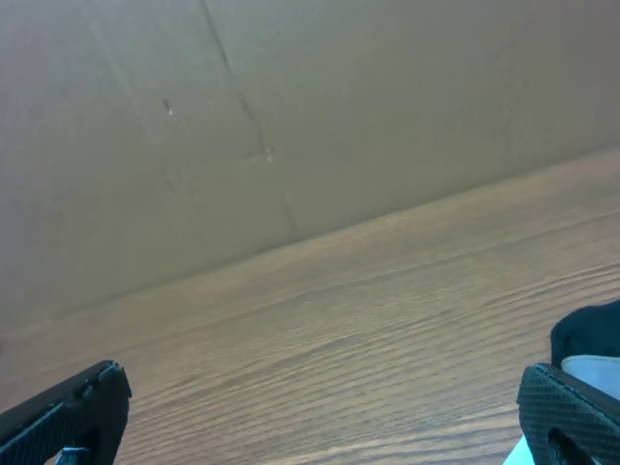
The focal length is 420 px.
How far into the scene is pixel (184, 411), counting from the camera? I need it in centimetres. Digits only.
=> 39.5
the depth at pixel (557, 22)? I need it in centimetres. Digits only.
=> 51.9
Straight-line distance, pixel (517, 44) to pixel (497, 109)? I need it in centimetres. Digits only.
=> 8.3
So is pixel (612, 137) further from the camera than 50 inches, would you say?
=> no
